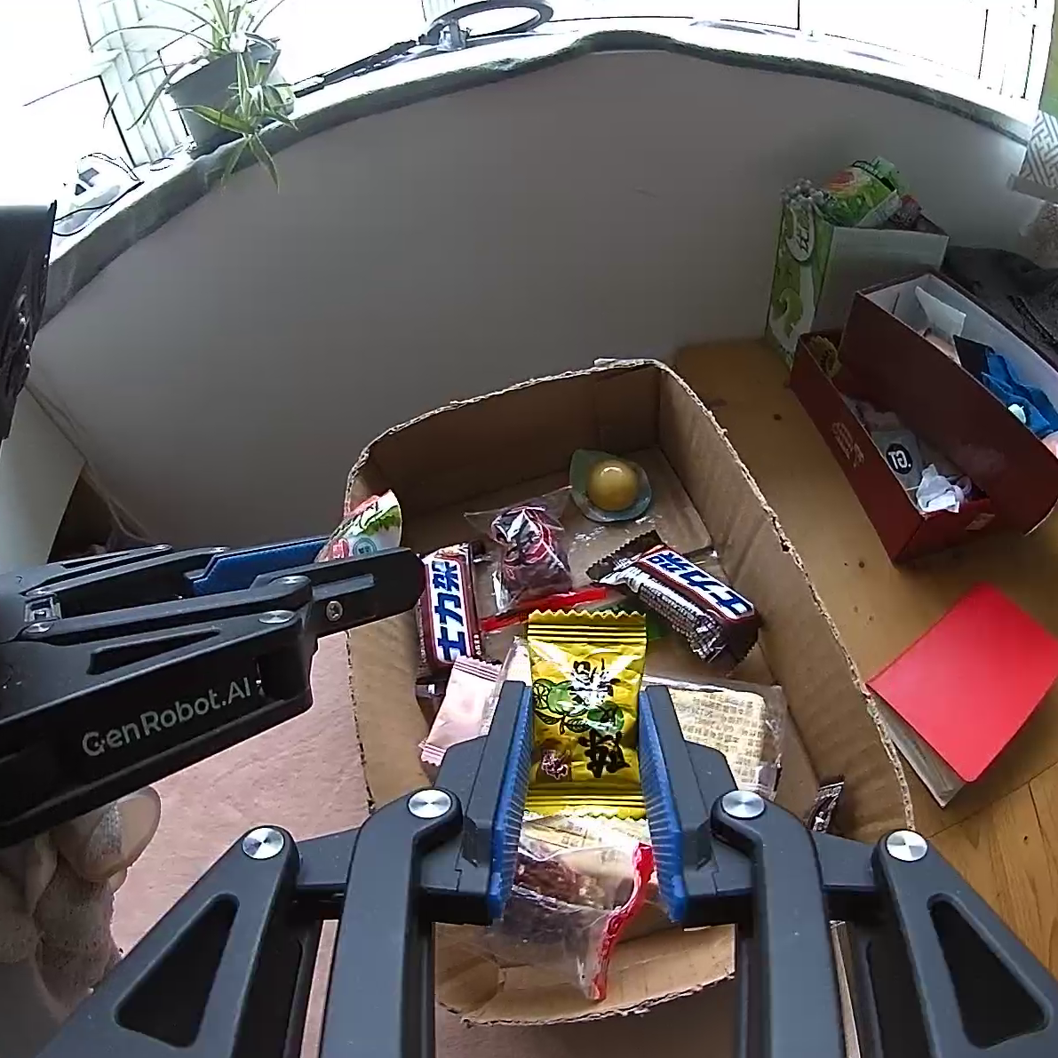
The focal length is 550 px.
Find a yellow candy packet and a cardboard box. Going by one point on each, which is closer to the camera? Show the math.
Yellow candy packet: pixel (586, 659), depth: about 12.1 cm
Cardboard box: pixel (503, 447), depth: about 28.5 cm
Depths: 12.1 < 28.5
Closer: yellow candy packet
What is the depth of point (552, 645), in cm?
12.4
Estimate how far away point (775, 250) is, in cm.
62.0
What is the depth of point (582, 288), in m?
0.64
